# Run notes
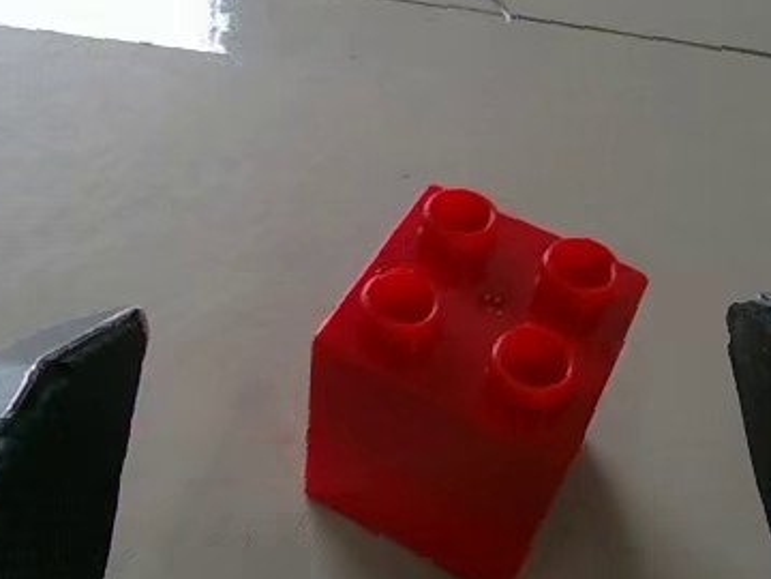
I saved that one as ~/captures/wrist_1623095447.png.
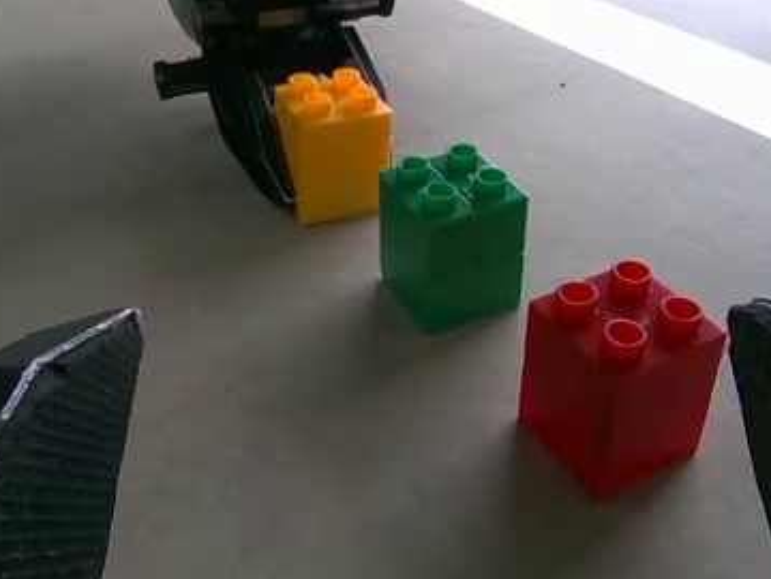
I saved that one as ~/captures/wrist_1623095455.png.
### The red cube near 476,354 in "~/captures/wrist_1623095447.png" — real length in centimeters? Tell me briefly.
End to end, the red cube near 476,354 in "~/captures/wrist_1623095447.png" spans about 4.9 cm.

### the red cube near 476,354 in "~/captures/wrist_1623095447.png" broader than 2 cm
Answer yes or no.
yes

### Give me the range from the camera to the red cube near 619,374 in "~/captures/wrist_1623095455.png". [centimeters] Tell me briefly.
The estimated depth of the red cube near 619,374 in "~/captures/wrist_1623095455.png" from the camera is 17.1 cm.

